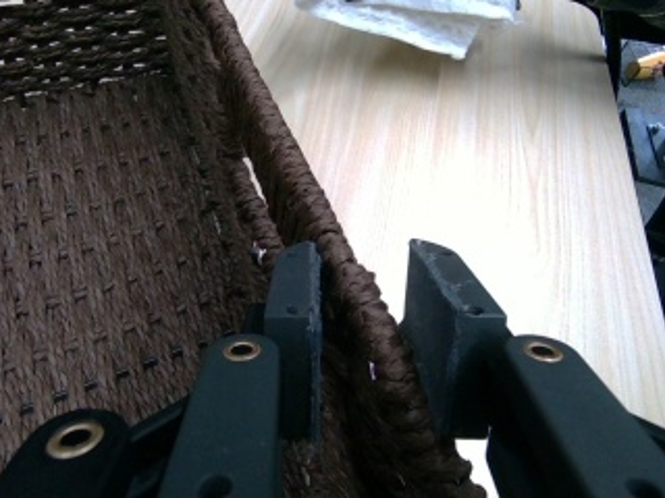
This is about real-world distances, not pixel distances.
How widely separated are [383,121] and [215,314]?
174 millimetres

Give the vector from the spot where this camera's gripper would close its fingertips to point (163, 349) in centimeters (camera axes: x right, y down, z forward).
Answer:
(-8.5, 3.8, 9.0)

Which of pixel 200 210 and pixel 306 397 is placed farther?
pixel 200 210

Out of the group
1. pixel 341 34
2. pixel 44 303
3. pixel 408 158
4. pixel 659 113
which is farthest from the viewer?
pixel 659 113

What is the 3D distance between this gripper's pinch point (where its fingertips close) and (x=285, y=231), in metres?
0.041

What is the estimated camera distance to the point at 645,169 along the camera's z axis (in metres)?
1.288

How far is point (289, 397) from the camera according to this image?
0.079 m

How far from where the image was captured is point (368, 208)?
263 millimetres

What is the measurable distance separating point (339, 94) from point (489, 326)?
0.884 feet

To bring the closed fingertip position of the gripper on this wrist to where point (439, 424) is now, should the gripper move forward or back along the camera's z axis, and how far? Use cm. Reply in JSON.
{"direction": "back", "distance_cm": 3.3}

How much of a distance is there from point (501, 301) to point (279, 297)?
0.185 metres

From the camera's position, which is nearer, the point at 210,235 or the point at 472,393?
the point at 472,393

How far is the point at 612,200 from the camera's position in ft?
0.949

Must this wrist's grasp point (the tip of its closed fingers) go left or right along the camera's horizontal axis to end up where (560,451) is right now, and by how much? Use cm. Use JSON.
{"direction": "right", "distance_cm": 1.9}

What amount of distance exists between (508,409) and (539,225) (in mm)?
226

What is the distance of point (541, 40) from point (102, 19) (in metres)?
0.336

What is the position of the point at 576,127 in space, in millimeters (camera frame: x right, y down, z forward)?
(175, -87, 324)

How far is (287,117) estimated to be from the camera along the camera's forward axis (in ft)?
0.973

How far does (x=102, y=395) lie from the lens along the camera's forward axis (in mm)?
190

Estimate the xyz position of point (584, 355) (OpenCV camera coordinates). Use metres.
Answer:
(0.127, 0.054, 0.228)

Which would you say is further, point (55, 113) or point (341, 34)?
point (341, 34)

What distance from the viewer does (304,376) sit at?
3.06 inches

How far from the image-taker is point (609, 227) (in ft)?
0.908

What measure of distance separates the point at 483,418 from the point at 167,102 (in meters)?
0.269

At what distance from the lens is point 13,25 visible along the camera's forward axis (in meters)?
0.242

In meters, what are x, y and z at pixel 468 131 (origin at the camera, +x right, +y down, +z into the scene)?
(0.093, -0.080, 0.309)

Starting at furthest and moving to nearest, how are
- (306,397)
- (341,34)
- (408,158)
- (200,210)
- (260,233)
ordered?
(341,34) → (408,158) → (200,210) → (260,233) → (306,397)
